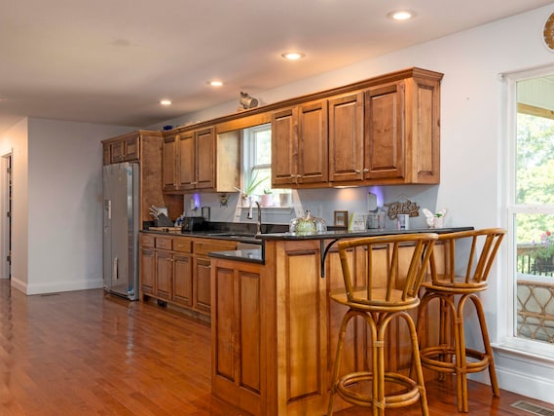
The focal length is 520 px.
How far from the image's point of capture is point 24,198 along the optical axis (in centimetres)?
750

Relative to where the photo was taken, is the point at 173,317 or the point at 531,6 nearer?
the point at 531,6

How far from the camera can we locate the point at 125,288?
669 cm

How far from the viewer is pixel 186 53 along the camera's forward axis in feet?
14.1

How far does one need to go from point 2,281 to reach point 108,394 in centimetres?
630

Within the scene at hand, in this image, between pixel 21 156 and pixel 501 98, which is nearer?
pixel 501 98

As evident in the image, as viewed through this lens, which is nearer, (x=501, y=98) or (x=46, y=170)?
(x=501, y=98)

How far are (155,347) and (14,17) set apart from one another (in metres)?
2.68

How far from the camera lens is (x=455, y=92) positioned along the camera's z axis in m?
3.73

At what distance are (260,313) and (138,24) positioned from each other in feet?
7.16

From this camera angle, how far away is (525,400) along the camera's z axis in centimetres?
319

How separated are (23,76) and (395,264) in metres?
4.25

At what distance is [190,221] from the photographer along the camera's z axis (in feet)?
21.2

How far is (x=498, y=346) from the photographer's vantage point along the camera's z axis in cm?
343

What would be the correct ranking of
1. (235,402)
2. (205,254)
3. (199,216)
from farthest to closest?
(199,216) > (205,254) > (235,402)

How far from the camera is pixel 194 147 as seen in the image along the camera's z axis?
245 inches

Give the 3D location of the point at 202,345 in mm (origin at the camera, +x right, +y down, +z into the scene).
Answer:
(-635, 1164, 4455)

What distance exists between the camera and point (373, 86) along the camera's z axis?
385 centimetres

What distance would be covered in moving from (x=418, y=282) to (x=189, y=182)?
4105 mm

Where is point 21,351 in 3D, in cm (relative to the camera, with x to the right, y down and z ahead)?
(-208, 117, 432)

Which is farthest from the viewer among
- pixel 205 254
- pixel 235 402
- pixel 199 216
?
pixel 199 216

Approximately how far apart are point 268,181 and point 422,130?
232 centimetres

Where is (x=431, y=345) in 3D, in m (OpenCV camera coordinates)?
(1.06, 0.94, 3.54)
